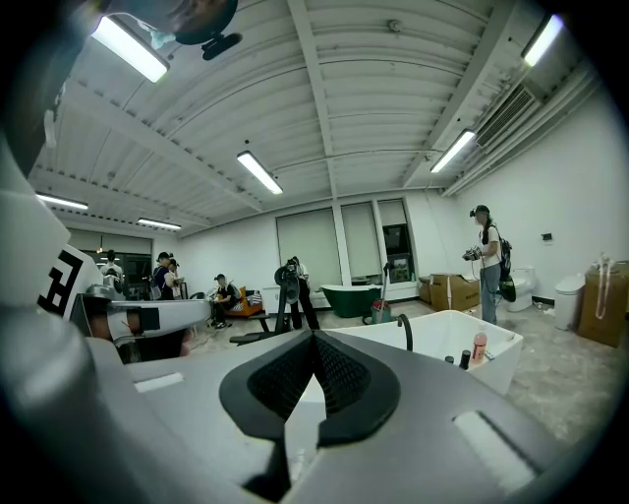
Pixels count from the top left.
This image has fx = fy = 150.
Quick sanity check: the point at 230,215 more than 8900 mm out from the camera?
No.
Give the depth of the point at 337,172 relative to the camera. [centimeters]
262.3 cm or so.
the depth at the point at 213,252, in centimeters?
The point at 213,252 sits about 396.0 cm away.
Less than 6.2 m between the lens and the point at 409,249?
Yes.
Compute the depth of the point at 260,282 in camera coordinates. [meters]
Approximately 3.673 m.
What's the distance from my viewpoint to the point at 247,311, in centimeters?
The point at 247,311 sits about 306.0 cm away.
